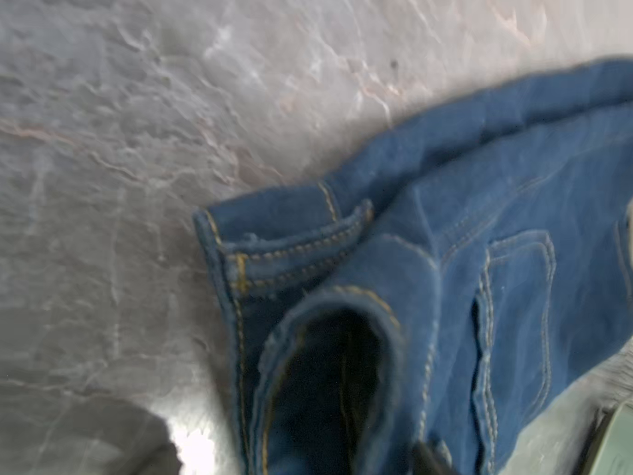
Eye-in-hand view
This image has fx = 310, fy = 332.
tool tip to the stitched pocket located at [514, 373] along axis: 0.095m
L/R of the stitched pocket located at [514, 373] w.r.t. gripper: Right
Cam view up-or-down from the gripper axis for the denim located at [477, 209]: Up
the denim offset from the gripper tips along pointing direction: 0.075m
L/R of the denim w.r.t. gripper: Right
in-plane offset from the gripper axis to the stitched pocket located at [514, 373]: Right 0.149m / down 0.059m
